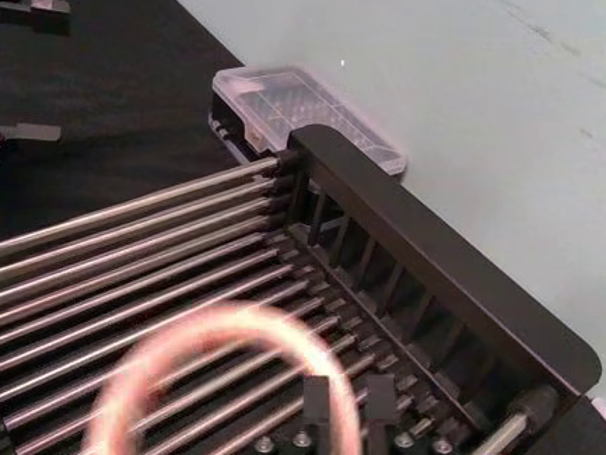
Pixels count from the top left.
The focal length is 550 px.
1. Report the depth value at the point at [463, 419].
29.2 cm
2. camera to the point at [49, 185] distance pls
39.7 cm
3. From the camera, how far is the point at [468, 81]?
34.8 cm
